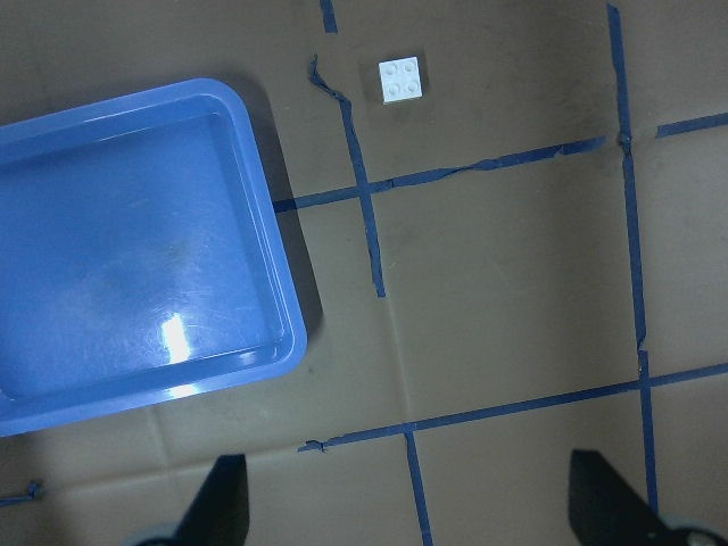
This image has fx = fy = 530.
### Distance of the spot at (258, 307) from the lens?
Options: 25.1cm | 12.8cm | 49.6cm
49.6cm

### From this vantage point, how far off is the spot at (610, 402)?
Options: 52.2cm | 23.7cm | 10.8cm
52.2cm

### Does the spot at (141, 139) lie beyond 20cm of the camera?
Options: Yes | No
Yes

### camera to the spot at (453, 347) distance pls
Options: 29.7cm | 50.7cm
50.7cm

